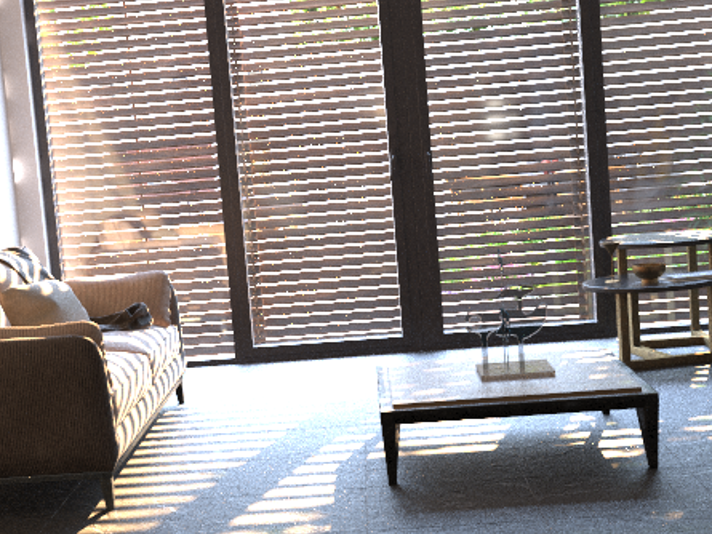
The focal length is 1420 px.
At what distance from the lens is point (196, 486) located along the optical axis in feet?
18.5

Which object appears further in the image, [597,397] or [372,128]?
[372,128]

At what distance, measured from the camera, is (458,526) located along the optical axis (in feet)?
15.8

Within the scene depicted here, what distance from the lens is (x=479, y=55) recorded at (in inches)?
342

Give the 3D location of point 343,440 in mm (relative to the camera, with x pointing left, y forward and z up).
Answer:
(59, 6335, -778)

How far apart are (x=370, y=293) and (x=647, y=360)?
6.31 feet

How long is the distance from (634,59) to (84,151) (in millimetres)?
3385

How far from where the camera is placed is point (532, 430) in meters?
6.26

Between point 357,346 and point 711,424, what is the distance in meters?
3.02

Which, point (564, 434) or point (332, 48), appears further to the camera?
point (332, 48)

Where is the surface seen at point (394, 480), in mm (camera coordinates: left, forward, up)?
(-146, 5463, -824)

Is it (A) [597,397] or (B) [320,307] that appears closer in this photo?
(A) [597,397]

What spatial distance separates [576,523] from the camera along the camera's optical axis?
4778 mm

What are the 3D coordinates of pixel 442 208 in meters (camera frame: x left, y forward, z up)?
(-0.52, 8.77, 0.36)

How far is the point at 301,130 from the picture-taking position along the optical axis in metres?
8.73

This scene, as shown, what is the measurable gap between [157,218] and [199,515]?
3837 millimetres

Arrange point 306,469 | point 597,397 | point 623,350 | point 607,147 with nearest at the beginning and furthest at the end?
point 597,397, point 306,469, point 623,350, point 607,147

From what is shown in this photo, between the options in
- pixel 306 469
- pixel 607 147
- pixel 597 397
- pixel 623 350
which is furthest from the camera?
pixel 607 147

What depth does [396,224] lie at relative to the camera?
28.5ft

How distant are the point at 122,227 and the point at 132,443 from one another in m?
3.13

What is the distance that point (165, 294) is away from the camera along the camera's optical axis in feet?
24.0

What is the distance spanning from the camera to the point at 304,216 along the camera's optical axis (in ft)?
28.8

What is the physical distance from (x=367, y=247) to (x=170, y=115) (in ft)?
4.79
